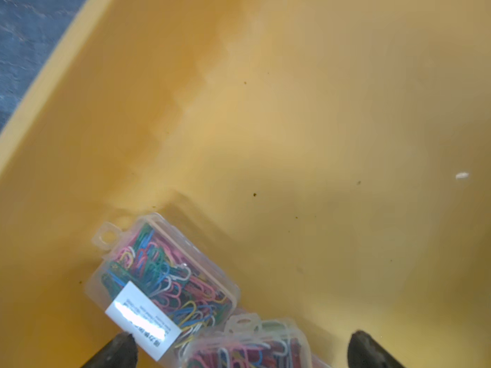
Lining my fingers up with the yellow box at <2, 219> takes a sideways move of 9 centimeters left.
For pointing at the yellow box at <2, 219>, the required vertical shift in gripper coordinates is up.
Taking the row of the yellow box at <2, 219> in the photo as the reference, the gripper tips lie below it.
